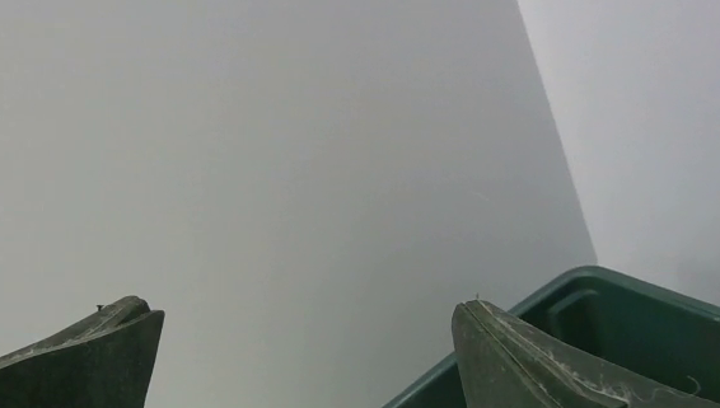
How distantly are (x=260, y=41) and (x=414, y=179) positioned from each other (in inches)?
6.85

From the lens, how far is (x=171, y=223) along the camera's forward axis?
0.423 meters

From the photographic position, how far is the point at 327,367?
51.0cm

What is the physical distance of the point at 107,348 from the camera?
0.108 m

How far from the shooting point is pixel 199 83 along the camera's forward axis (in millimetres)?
403

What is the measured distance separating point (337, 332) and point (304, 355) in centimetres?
3.7

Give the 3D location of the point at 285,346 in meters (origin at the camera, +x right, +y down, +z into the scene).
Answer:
(-0.068, 0.129, 0.489)

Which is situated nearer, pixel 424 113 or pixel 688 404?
pixel 688 404

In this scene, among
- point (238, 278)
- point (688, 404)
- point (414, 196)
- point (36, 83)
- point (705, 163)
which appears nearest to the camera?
point (688, 404)

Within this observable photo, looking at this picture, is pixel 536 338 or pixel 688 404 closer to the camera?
pixel 688 404

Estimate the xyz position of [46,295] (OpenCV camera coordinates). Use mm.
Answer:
(-242, 70, 403)

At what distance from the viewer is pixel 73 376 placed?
9.3 centimetres

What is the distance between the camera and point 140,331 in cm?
13.0

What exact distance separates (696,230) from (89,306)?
18.52 inches

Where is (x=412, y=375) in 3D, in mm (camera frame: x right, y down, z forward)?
(52, 170, 543)

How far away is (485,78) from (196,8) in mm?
243

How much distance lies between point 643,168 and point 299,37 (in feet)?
0.934

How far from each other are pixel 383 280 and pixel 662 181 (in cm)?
23.5

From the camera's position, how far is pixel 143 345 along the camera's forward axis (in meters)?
0.133

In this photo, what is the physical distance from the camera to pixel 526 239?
1.796 ft

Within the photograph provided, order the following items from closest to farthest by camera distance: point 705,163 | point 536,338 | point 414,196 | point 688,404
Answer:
point 688,404 → point 536,338 → point 705,163 → point 414,196

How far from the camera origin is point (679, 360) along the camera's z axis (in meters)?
0.384
